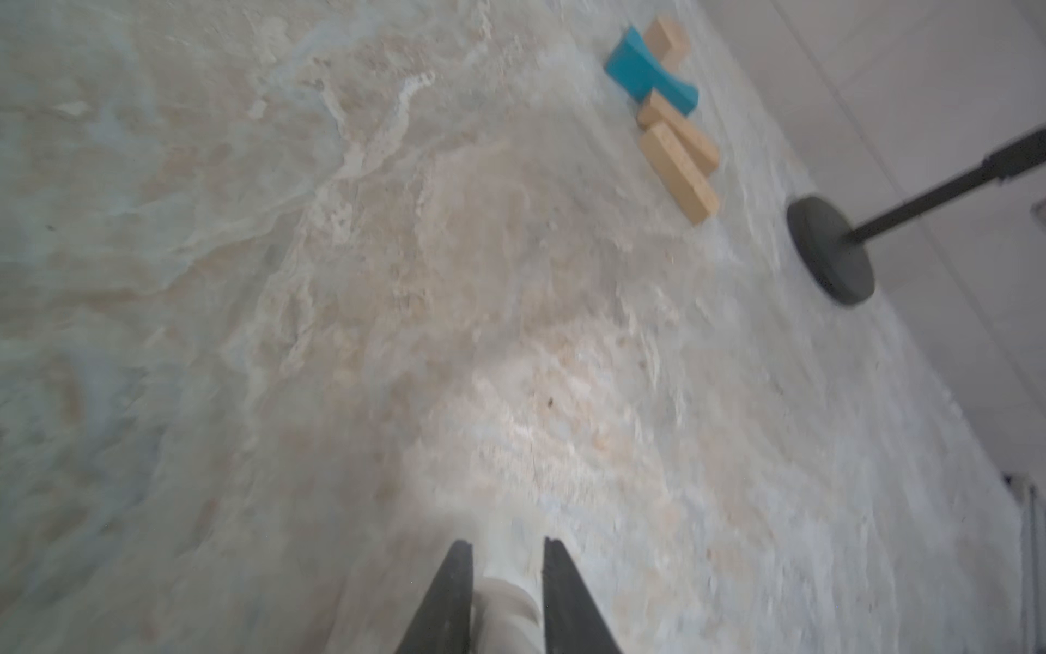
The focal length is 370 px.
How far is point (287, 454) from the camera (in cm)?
11.5
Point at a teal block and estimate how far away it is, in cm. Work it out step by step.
Pixel: (637, 71)
Opposite edges: (616, 46), (686, 115)
Size in the image = √((686 − 616)² + (115 − 46)²) = 98 px
Physical size ≈ 7.4 cm
Distance = focal length × physical size ÷ size in the image = 370 × 7.4 ÷ 98 = 27.9 cm
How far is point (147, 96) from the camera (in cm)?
13.1
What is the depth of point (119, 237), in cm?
11.4
